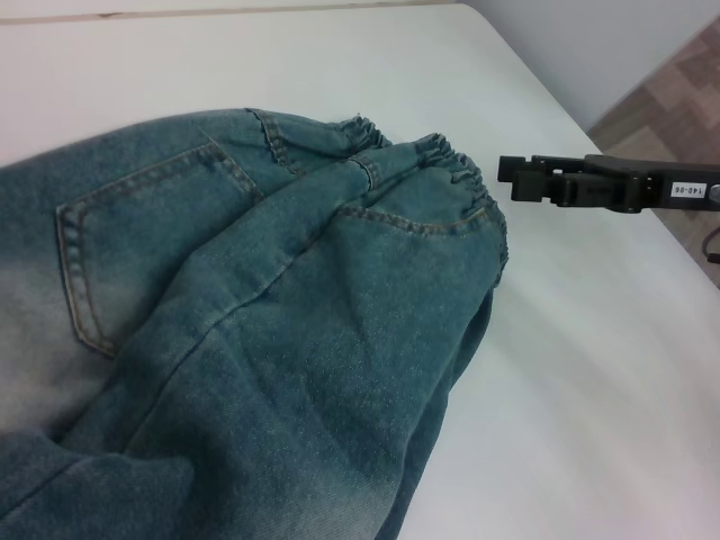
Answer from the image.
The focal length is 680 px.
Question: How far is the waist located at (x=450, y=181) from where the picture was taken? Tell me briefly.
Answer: Roughly 15.6 inches from the viewpoint.

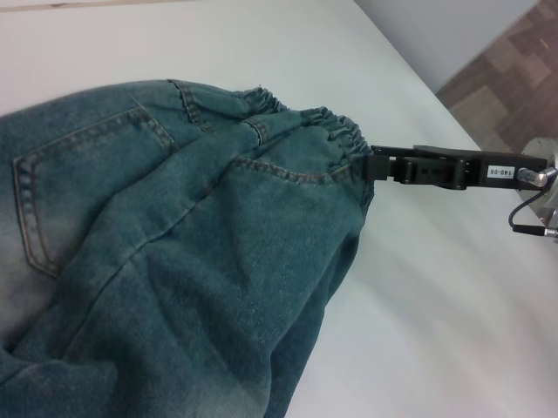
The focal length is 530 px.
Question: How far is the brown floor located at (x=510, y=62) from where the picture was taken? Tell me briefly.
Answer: Roughly 104.8 inches from the viewpoint.

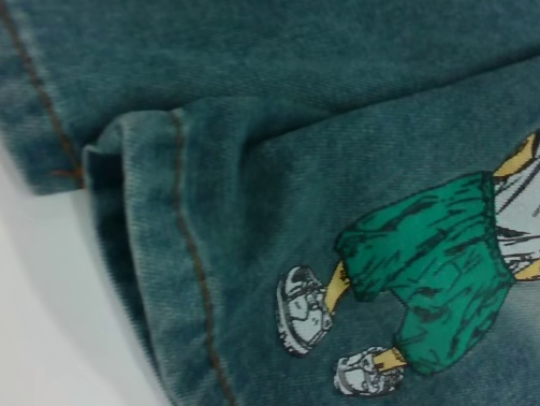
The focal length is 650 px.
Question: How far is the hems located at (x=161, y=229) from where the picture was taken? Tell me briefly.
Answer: Roughly 6.4 inches from the viewpoint.

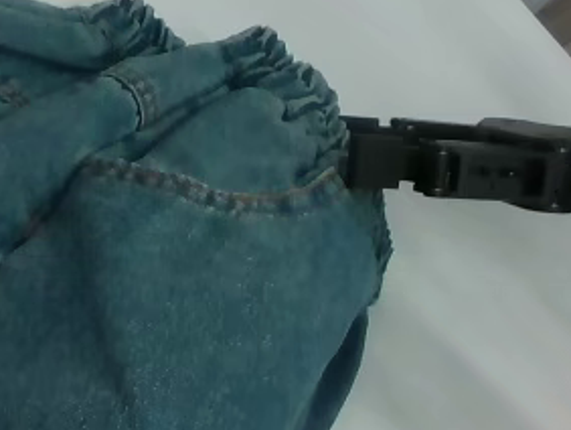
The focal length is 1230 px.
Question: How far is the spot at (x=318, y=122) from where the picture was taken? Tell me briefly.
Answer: Roughly 15.5 inches from the viewpoint.

